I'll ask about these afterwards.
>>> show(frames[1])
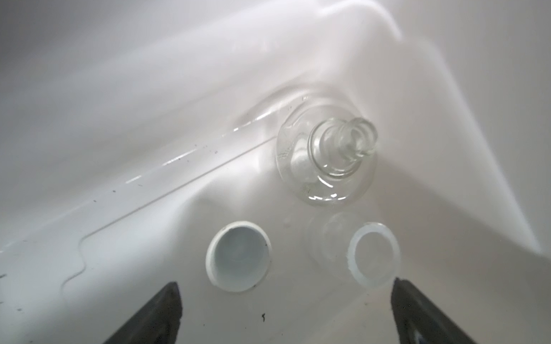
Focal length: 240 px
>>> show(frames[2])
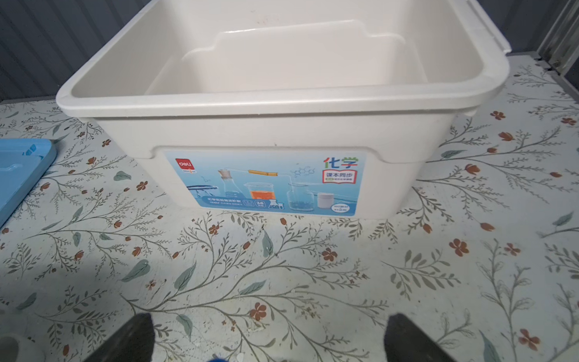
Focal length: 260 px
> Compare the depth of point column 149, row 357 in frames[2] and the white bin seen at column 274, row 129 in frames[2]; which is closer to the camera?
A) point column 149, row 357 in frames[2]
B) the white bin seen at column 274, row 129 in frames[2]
A
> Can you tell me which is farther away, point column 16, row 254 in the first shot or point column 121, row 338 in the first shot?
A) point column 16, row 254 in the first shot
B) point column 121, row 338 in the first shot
A
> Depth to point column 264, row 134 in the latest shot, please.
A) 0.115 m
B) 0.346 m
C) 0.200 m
C
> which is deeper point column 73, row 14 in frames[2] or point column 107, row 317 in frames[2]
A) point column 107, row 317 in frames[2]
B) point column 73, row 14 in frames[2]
B
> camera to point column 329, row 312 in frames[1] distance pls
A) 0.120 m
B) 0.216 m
B
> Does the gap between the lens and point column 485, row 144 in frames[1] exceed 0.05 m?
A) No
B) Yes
B
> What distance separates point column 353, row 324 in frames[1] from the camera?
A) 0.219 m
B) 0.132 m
A
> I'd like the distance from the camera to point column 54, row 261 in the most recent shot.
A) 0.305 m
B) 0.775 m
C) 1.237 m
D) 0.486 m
A
